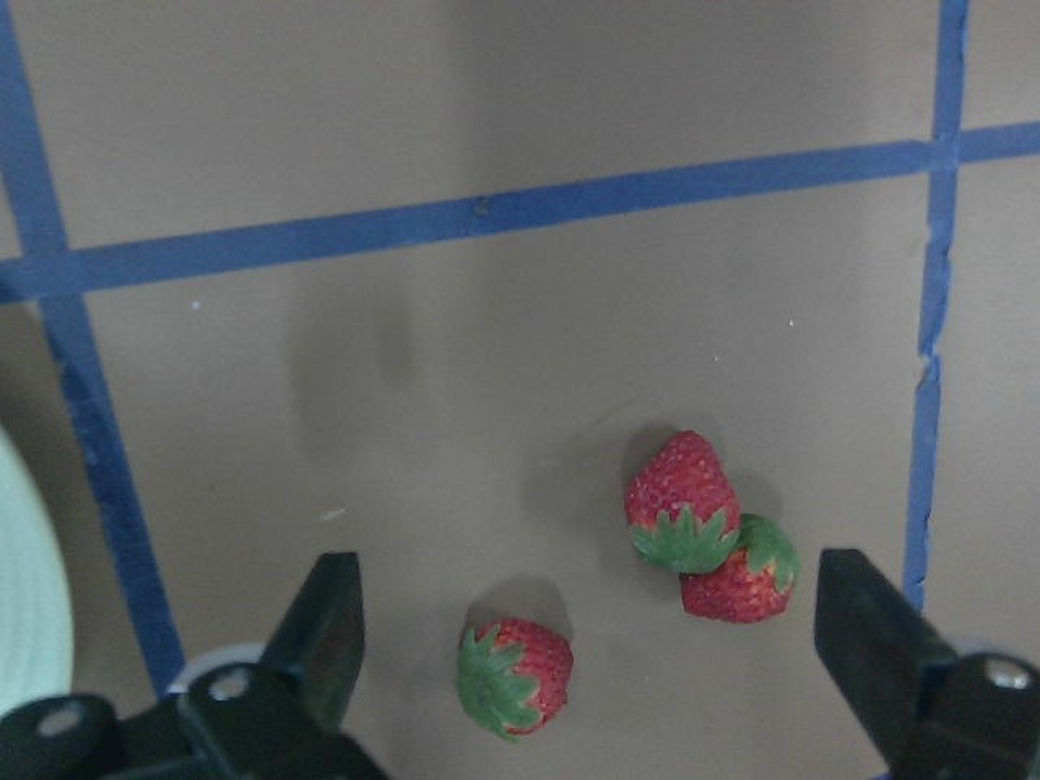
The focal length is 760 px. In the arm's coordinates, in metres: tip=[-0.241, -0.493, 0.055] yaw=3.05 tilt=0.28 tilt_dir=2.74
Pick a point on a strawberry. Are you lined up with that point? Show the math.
Strawberry: pixel (514, 665)
Spot straight below the gripper: (521, 466)
Error right in the image: about -0.008 m
Error up in the image: about -0.048 m
Image right, in the arm's axes = (cos(yaw), sin(yaw)) = (cos(3.05), sin(3.05)) = (-0.996, 0.091)
Image up, in the arm's axes = (-sin(yaw), cos(yaw)) = (-0.091, -0.996)
Move = error right * image right + error up * image up = -0.008 * (-0.996, 0.091) + (-0.048) * (-0.091, -0.996) = (0.012, 0.047) m
Target = tip + move = (-0.241, -0.493) + (0.012, 0.047) = (-0.229, -0.446) m
Distance to move = sqrt(0.012^2 + 0.047^2) = 0.049 m
Lined up (within 0.02 m)? 0.049 >= 0.02, so no
